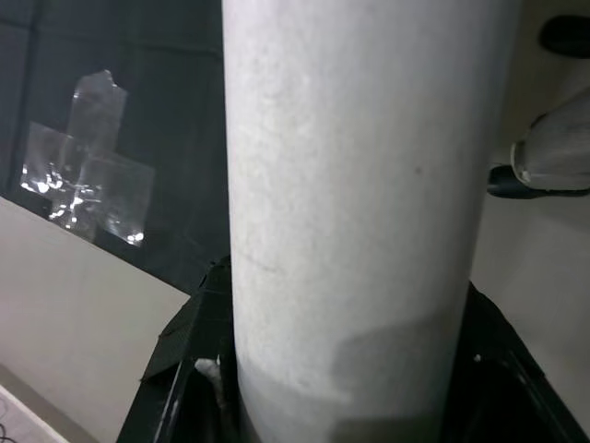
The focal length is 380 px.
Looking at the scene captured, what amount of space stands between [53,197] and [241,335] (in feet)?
1.18

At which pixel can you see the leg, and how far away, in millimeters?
(359, 185), 49 millimeters

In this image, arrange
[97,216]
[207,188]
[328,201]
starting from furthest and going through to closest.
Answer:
[97,216], [207,188], [328,201]

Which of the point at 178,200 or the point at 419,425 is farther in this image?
the point at 178,200

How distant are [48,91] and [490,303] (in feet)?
1.30

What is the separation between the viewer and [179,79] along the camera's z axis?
0.26 m

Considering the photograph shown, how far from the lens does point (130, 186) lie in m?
0.29

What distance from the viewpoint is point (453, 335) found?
6.0cm

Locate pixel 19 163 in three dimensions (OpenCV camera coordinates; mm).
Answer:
(-276, -58, 369)

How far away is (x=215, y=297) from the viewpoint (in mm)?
72

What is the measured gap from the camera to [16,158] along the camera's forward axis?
37.1 cm

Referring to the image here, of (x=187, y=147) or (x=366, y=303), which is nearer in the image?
(x=366, y=303)

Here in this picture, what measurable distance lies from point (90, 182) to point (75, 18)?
137 millimetres

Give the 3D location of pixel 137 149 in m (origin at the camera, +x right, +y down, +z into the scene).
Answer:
(-0.122, -0.055, 0.283)

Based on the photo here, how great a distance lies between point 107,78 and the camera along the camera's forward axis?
11.64 inches

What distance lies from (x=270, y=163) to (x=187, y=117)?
8.92 inches

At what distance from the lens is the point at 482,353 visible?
0.203 feet

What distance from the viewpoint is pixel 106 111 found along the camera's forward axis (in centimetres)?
29.8
